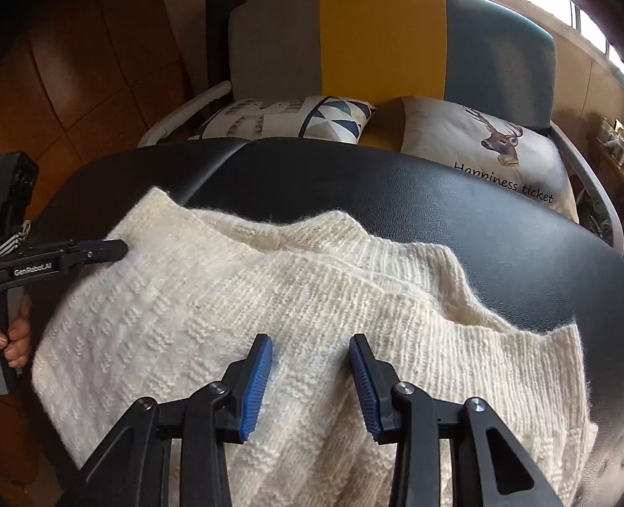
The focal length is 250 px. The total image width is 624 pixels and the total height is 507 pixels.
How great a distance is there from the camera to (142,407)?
57 millimetres

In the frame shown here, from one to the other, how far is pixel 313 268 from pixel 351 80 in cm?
74.2

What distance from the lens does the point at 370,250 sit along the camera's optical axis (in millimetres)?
181

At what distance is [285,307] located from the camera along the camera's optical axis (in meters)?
0.142

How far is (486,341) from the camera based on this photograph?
118mm

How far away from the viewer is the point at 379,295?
146 millimetres

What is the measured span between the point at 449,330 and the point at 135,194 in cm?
43.7

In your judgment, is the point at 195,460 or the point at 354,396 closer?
the point at 195,460

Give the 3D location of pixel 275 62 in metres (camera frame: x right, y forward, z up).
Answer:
(-0.121, 0.672, 0.663)

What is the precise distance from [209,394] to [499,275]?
0.225m

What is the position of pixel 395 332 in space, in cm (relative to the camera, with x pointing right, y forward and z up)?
(4.5, 12.5, -4.2)

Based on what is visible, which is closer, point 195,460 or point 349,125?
point 195,460

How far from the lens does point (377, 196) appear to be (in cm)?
23.9

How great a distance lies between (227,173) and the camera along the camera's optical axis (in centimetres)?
29.8

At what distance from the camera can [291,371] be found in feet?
0.372

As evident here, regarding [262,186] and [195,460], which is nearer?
[195,460]

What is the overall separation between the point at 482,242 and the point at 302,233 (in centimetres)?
16.5

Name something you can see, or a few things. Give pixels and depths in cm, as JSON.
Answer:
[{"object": "deer cushion", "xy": [490, 148], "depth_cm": 43.5}, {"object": "black padded counter", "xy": [457, 201], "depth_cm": 22.7}, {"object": "cream knit sweater", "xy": [298, 314], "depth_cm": 13.8}]
